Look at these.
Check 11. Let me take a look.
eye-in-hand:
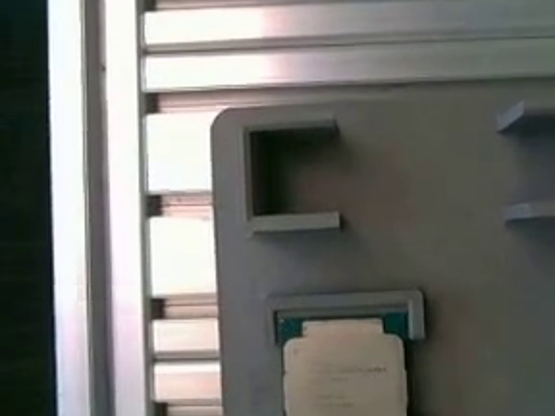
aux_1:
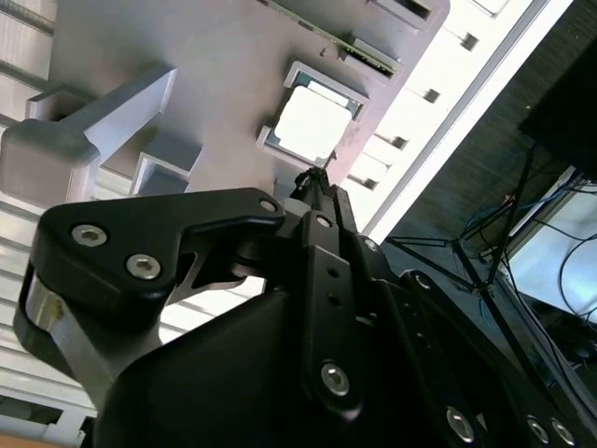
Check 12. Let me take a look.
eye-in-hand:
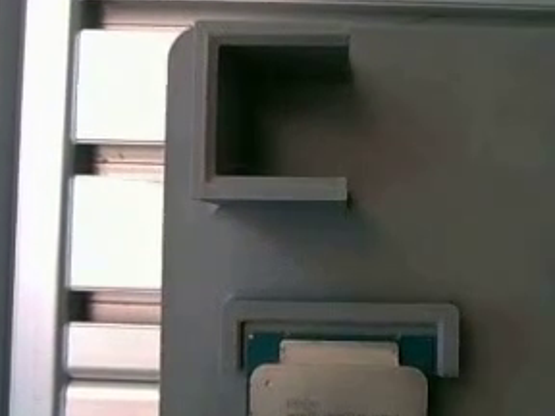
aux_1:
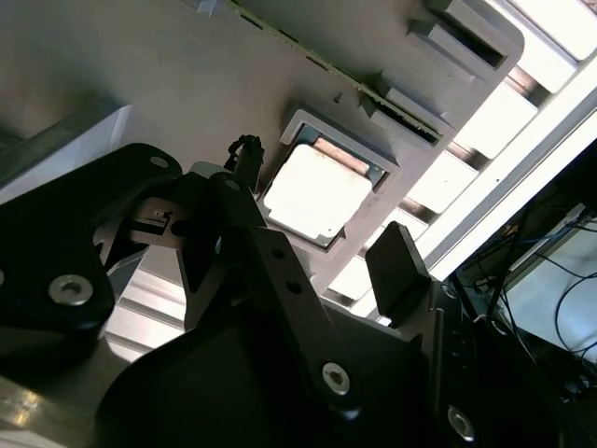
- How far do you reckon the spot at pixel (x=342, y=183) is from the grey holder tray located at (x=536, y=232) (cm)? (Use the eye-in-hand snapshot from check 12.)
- 6.5 centimetres
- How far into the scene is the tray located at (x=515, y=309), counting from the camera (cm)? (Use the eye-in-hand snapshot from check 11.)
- 27.8 centimetres
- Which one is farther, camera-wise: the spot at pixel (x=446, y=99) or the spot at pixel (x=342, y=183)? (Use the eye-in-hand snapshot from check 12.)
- the spot at pixel (x=446, y=99)
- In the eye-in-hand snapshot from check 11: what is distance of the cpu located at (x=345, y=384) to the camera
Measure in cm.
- 26.8 centimetres
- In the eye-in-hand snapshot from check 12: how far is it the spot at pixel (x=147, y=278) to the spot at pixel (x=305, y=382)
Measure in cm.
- 5.4 centimetres
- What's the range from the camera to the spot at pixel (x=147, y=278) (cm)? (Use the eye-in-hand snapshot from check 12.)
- 20.8 centimetres
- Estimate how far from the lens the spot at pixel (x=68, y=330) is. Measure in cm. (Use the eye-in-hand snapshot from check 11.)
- 29.9 centimetres
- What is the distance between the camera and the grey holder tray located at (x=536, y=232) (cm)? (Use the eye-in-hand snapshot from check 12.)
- 19.4 centimetres
